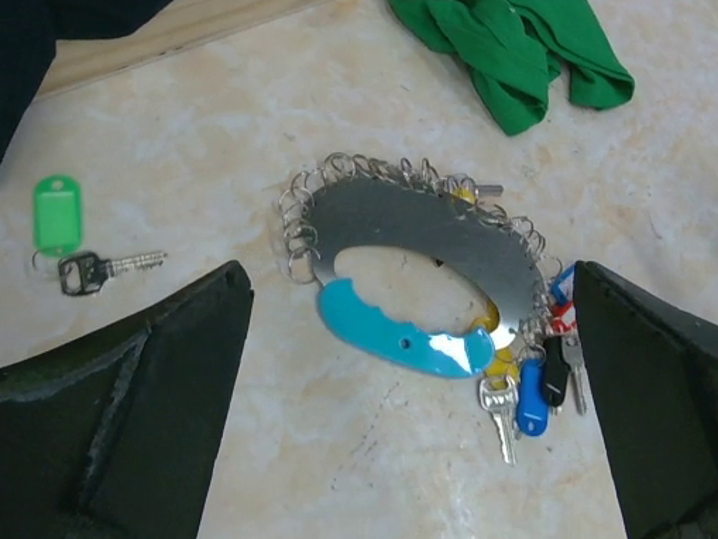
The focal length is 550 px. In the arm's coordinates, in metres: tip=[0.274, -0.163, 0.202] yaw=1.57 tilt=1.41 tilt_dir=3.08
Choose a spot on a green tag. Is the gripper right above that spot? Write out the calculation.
Green tag: pixel (58, 201)
Where the gripper would land: (299, 401)
Offset right in the picture ≈ -0.144 m
Offset up in the picture ≈ 0.093 m
Picture right, in the arm's axes = (cos(yaw), sin(yaw)) = (cos(1.57), sin(1.57)) = (0.001, 1.000)
Picture up, in the arm's axes = (-sin(yaw), cos(yaw)) = (-1.000, 0.001)
Move = offset right * picture right + offset up * picture up = -0.144 * (0.001, 1.000) + 0.093 * (-1.000, 0.001) = (-0.093, -0.144) m
Target = tip + move = (0.274, -0.163) + (-0.093, -0.144) = (0.181, -0.307) m
Length of the move = sqrt((-0.093)^2 + (-0.144)^2) = 0.171 m
Lined up (within 0.02 m)? 0.171 >= 0.02, so no
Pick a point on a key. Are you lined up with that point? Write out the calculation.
Key: pixel (501, 402)
Where the gripper would land: (299, 401)
Offset right in the picture ≈ 0.126 m
Offset up in the picture ≈ 0.009 m
Picture right, in the arm's axes = (cos(yaw), sin(yaw)) = (cos(1.57), sin(1.57)) = (0.001, 1.000)
Picture up, in the arm's axes = (-sin(yaw), cos(yaw)) = (-1.000, 0.001)
Move = offset right * picture right + offset up * picture up = 0.126 * (0.001, 1.000) + 0.009 * (-1.000, 0.001) = (-0.009, 0.126) m
Target = tip + move = (0.274, -0.163) + (-0.009, 0.126) = (0.265, -0.037) m
Length of the move = sqrt((-0.009)^2 + 0.126^2) = 0.126 m
Lined up (within 0.02 m)? 0.126 >= 0.02, so no
